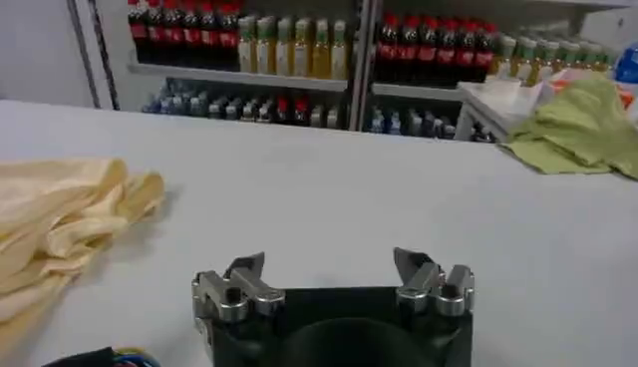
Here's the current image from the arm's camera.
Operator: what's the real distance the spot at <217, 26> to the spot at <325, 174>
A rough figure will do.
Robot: ~108 cm.
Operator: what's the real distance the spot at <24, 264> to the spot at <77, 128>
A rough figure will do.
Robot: ~34 cm.
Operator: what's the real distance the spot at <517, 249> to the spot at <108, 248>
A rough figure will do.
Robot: ~40 cm.
